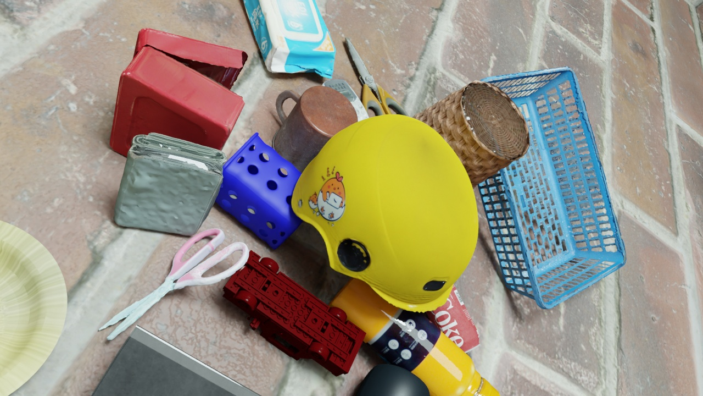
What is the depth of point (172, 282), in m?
0.535
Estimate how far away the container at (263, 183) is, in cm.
64.1
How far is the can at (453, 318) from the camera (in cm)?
71.0
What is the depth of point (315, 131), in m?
0.668
